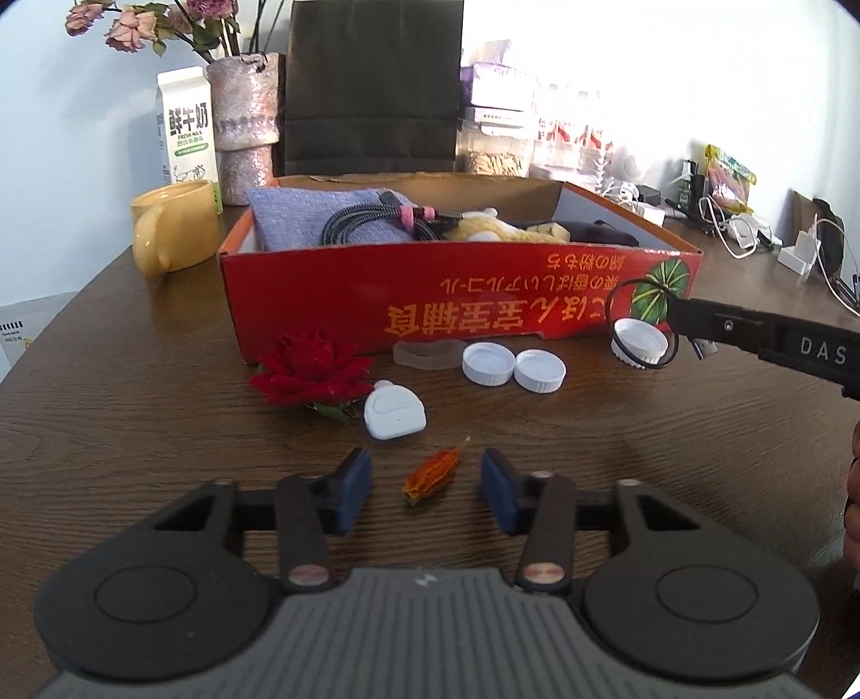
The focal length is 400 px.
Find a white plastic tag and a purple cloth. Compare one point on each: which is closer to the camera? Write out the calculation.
White plastic tag: pixel (396, 415), depth ~ 18.3 cm
Purple cloth: pixel (302, 214), depth ~ 27.3 cm
Comparison: 18.3 < 27.3
Answer: white plastic tag
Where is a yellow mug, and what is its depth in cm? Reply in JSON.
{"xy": [173, 230], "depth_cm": 31.3}
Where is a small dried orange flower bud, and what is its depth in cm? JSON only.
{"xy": [430, 476], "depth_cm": 15.7}
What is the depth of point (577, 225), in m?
0.294
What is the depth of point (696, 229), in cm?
62.9
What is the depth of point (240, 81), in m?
0.417
